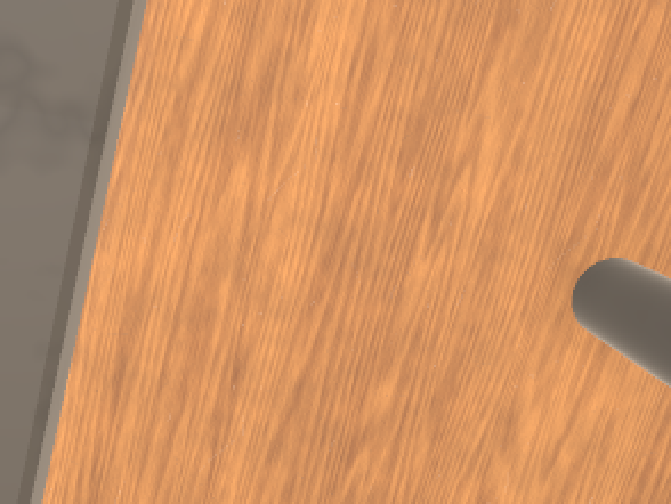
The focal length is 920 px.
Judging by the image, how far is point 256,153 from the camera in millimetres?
966

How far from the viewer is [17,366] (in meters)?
0.14

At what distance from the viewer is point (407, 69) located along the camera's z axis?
0.97 meters

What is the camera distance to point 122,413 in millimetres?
999

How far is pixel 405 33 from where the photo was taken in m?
0.96
